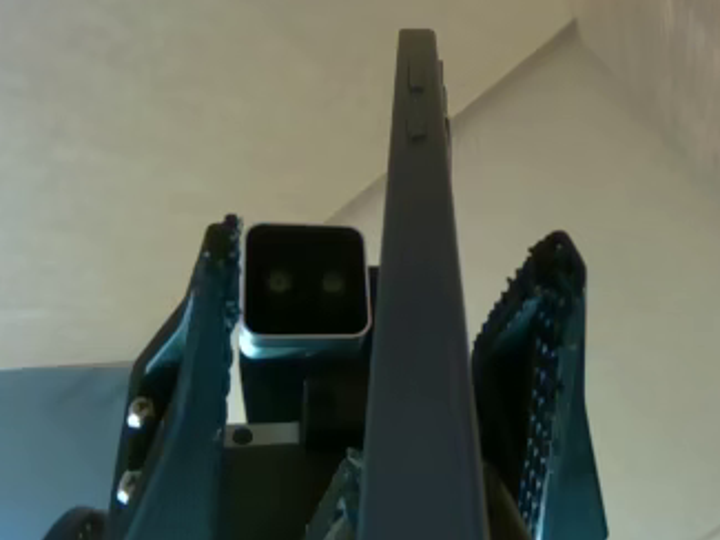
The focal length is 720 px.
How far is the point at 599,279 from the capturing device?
35.59 inches

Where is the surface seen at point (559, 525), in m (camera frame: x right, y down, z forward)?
(0.048, 0.061, 0.171)

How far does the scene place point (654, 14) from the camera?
1.927 feet

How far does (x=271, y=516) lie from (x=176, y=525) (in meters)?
0.041

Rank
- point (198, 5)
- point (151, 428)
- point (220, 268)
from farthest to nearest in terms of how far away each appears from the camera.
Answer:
1. point (198, 5)
2. point (151, 428)
3. point (220, 268)

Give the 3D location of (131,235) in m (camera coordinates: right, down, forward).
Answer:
(-0.230, -0.036, 0.764)

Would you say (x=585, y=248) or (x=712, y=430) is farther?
(x=585, y=248)

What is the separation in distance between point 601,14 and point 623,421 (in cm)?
49.1

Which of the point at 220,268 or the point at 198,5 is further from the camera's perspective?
the point at 198,5

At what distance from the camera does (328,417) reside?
205mm

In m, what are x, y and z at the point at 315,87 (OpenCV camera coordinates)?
(-0.042, -0.182, 0.716)

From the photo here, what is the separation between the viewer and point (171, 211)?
772 mm

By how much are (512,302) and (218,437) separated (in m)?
0.079

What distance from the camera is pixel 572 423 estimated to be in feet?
0.540

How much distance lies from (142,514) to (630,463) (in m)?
0.833

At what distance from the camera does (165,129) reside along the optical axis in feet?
2.114

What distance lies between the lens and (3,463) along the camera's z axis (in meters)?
2.035

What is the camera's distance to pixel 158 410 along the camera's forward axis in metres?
0.184

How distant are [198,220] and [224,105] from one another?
193 mm

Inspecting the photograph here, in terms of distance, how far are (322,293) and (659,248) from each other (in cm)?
75.2

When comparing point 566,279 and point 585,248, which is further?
point 585,248

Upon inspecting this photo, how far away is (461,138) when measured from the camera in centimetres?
98.2

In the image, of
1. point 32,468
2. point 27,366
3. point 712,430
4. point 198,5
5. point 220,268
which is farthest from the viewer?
point 32,468
